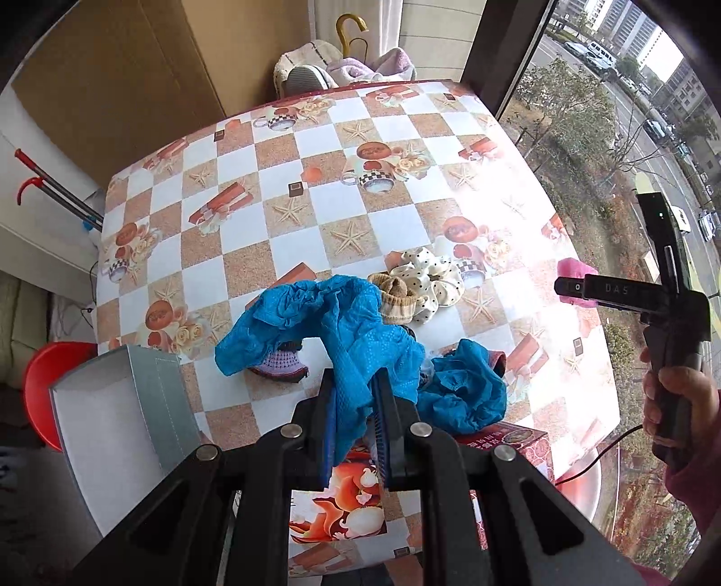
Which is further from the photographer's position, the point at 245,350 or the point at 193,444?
the point at 193,444

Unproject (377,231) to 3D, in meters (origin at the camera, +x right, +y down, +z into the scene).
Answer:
(0.031, -0.096, 0.339)

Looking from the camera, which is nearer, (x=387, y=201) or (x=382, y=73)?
(x=387, y=201)

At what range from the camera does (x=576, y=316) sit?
0.32 metres

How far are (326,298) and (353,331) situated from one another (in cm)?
2.4

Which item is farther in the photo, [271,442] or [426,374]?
[426,374]

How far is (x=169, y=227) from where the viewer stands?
338mm

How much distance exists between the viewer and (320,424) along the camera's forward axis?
82mm

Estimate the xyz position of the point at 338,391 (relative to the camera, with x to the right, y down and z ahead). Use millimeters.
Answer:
(-6, 33, 105)

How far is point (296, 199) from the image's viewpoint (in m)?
0.35

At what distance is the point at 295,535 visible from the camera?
198 millimetres

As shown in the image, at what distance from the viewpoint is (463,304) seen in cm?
32.0

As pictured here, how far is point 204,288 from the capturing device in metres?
0.32

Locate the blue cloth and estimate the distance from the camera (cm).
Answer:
[343,329], 12.9 cm

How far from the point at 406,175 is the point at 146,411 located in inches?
16.91

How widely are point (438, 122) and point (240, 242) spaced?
0.38 metres

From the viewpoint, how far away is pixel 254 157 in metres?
0.36

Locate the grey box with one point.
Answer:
(113,428)

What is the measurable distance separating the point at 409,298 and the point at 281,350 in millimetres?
131
